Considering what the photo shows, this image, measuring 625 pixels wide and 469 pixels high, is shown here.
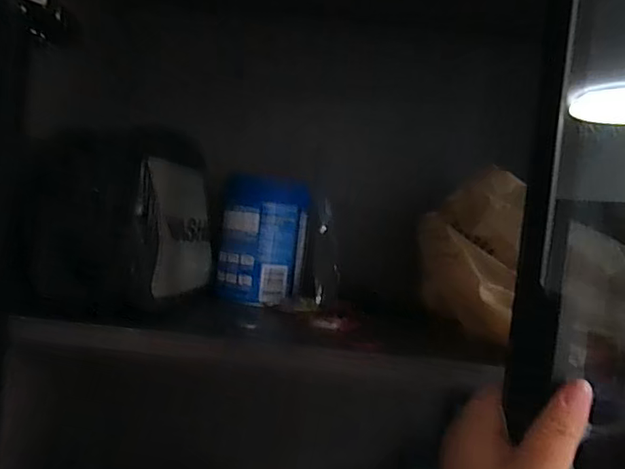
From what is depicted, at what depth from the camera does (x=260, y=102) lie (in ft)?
1.970

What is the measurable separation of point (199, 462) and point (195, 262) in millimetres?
239

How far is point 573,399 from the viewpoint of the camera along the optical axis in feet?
0.825

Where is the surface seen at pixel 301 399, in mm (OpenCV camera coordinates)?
(-14, 207, 622)

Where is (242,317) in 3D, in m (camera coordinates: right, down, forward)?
(-0.077, 0.092, 0.550)

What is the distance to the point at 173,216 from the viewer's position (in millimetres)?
438

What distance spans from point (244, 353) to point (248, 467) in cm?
14.0

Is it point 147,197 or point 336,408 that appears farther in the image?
point 336,408

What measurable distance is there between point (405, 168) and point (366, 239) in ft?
0.355

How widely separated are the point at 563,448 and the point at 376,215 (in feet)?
1.455

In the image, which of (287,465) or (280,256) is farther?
(287,465)

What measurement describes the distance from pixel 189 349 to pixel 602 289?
397 millimetres

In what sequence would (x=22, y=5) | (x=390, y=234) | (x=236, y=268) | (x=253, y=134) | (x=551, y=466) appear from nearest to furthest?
(x=551, y=466)
(x=22, y=5)
(x=236, y=268)
(x=253, y=134)
(x=390, y=234)

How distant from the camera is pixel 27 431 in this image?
1.320 ft

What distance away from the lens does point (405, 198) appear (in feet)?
2.191

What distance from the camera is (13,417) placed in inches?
15.31

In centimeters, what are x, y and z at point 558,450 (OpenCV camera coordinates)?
(12.3, 10.7, 24.7)

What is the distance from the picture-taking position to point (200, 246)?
1.680 feet

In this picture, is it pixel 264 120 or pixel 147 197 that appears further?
pixel 264 120

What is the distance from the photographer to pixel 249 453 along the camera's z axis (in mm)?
591

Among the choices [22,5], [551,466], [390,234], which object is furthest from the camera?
[390,234]

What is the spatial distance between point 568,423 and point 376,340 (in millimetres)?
412

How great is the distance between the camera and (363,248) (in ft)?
2.186
